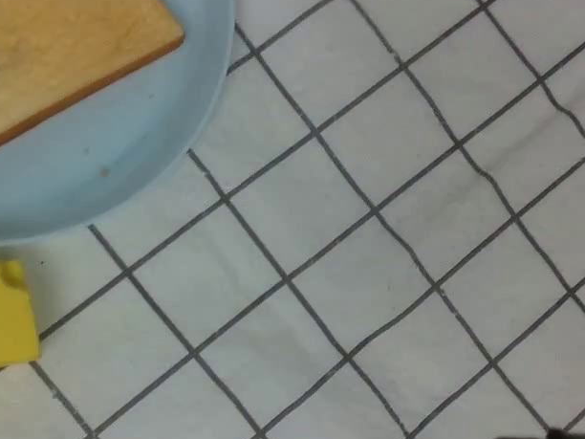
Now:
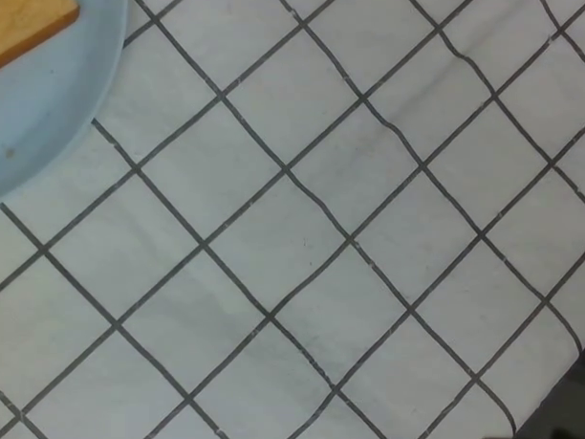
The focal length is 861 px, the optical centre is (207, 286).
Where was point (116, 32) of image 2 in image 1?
[219, 62]
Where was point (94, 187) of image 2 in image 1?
[182, 214]
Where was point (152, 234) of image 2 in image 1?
[236, 265]
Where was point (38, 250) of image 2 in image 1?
[122, 272]
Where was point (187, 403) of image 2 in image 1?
[259, 437]
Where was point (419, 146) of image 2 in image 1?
[513, 197]
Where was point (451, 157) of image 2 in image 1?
[545, 210]
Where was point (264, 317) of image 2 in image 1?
[342, 357]
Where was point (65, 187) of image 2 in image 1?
[154, 211]
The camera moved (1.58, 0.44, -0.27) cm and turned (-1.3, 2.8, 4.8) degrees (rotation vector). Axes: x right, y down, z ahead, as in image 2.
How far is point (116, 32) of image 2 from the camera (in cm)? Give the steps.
In image 1: (219, 62)
Lens distortion: small
Without the rotation = (219, 62) rotated by (1.3, -2.8, -4.8) degrees = (157, 42)
Parallax in x = 157 - 116 = 41 px
Pixels from centre = 157 - 207 = -50 px
Depth = (focal length * move right - pixels from centre * move ahead) / parallax = (861 * 1.58 - (-50) * (-0.27)) / 41 = (1360.38 - 13.5) / 41 = 1346.88 / 41 = 32.9 cm
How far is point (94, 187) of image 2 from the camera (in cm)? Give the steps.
In image 1: (182, 214)
Lens distortion: small
Without the rotation = (182, 214) rotated by (1.3, -2.8, -4.8) degrees = (133, 198)
Parallax in x = 133 - 94 = 39 px
Pixels from centre = 133 - 207 = -74 px
Depth = (focal length * move right - pixels from centre * move ahead) / parallax = (861 * 1.58 - (-74) * (-0.27)) / 39 = (1360.38 - 19.98) / 39 = 1340.4 / 39 = 34.4 cm
